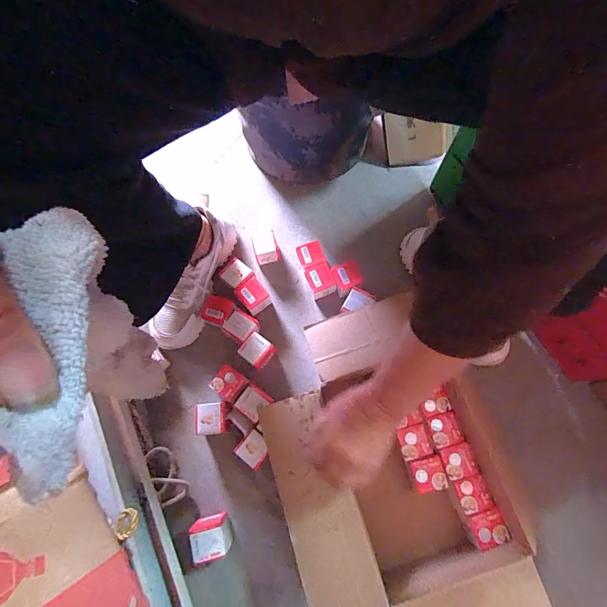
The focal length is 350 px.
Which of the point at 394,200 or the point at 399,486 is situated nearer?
the point at 399,486

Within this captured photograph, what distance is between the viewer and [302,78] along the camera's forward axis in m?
0.330

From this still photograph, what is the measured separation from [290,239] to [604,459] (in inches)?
23.48

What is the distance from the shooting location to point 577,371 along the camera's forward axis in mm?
520

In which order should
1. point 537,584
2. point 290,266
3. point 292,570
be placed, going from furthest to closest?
point 290,266, point 292,570, point 537,584

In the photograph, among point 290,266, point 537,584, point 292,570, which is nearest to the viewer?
point 537,584

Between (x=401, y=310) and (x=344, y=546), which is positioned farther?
(x=401, y=310)

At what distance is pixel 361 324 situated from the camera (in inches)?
19.58

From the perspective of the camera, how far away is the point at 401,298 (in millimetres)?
519

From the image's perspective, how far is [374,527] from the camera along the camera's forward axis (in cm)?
48.7

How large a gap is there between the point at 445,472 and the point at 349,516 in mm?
151

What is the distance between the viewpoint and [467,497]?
1.506 ft

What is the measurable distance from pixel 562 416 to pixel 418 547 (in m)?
0.287

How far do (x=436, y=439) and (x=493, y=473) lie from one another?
0.260ft

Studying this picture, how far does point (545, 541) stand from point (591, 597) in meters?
0.088

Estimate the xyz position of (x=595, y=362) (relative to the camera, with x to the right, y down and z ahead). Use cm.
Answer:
(41.5, 8.4, 49.2)

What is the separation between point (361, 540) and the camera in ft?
1.348

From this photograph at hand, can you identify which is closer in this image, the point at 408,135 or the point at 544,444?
the point at 544,444

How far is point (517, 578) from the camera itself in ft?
1.309

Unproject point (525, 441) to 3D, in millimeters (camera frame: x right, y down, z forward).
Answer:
(320, 199, 498)

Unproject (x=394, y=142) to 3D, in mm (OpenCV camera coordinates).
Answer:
(171, -302, 649)

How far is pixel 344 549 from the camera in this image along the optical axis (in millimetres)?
411

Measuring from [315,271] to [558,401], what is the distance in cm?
42.0
